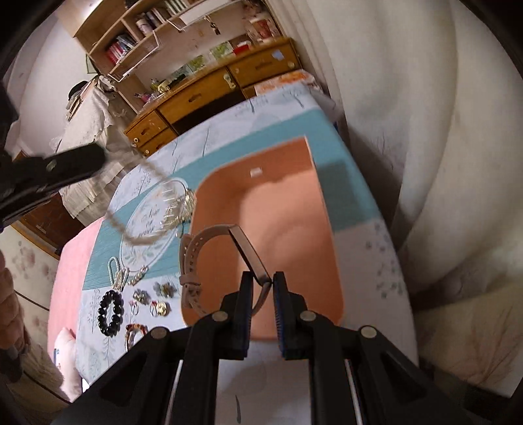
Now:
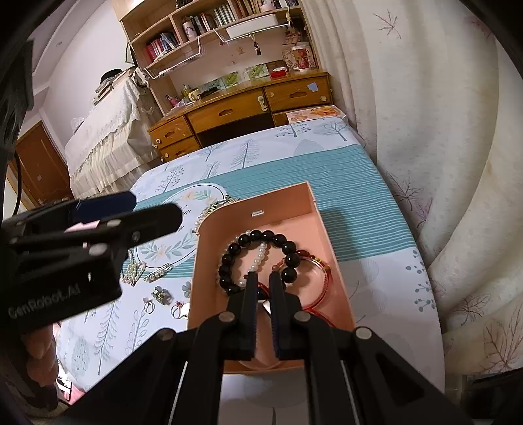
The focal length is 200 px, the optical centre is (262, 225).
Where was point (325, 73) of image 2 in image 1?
[288, 39]
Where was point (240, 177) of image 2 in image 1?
[200, 166]
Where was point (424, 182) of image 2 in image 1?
[400, 137]
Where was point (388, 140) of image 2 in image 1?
[352, 97]
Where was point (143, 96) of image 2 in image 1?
[113, 101]
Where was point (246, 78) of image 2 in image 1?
[212, 59]
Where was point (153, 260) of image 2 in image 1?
[133, 264]
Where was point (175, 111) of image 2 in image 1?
[147, 107]
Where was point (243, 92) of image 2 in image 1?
[210, 73]
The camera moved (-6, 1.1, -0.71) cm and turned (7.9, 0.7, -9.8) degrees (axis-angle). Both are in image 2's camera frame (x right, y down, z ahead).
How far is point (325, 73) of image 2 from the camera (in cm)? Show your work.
Same point in image 1: (288, 39)
Lens distortion: too large to triangulate
Depth by eye ≈ 74.7 cm
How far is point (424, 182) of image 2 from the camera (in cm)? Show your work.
Same point in image 1: (400, 137)
Lens distortion: too large to triangulate
Depth by eye ≈ 29.8 cm
